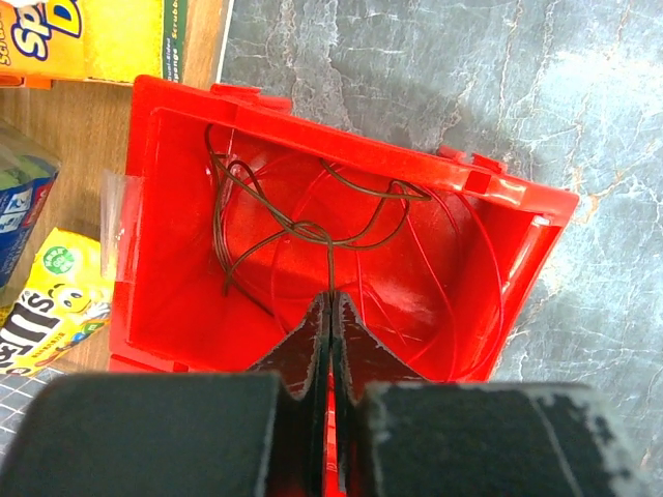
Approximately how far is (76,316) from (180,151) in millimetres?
128

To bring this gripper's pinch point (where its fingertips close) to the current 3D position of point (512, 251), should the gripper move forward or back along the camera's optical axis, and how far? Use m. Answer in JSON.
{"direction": "forward", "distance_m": 0.028}

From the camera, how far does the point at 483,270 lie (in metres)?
0.196

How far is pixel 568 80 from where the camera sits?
190mm

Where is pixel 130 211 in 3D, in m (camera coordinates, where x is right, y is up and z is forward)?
(-0.079, 0.014, 0.153)

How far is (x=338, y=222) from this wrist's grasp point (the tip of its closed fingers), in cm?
8.3

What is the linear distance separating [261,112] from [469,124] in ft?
0.373

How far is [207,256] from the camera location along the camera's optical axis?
0.230 meters

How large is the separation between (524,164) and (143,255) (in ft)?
0.604

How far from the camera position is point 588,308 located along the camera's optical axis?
0.741 ft

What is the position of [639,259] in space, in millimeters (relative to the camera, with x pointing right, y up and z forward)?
(160, -5, 213)

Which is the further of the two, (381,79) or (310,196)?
(310,196)

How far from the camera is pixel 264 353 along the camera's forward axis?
0.090 meters

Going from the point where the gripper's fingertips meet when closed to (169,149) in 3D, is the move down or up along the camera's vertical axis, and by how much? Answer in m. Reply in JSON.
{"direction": "up", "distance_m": 0.058}

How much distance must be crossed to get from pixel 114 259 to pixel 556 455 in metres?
0.168

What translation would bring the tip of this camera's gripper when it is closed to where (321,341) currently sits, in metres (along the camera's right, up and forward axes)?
(-0.002, -0.004, -0.046)

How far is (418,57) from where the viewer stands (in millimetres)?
195

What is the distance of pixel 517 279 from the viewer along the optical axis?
18.0 cm

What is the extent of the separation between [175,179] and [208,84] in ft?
0.216

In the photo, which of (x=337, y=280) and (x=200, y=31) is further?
(x=337, y=280)

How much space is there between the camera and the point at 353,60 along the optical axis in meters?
0.199

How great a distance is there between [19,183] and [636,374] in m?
0.352

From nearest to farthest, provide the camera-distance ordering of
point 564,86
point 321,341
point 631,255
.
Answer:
point 321,341, point 564,86, point 631,255

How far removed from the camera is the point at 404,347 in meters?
0.229

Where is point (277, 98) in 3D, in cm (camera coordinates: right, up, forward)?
(-2.9, 7.2, 19.3)

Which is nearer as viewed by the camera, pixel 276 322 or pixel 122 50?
pixel 122 50

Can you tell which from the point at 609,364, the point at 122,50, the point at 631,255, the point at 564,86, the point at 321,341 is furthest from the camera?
the point at 609,364
